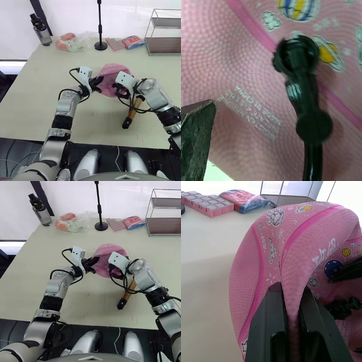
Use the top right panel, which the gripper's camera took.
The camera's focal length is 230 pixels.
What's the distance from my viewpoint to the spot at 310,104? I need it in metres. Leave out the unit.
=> 0.088
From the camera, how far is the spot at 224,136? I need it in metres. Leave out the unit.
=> 0.101
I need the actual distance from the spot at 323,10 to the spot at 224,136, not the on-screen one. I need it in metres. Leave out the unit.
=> 0.070
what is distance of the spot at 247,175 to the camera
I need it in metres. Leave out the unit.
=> 0.098
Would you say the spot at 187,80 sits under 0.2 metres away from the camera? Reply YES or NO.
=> YES
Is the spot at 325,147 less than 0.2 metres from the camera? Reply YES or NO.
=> YES
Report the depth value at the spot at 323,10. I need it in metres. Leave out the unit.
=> 0.101
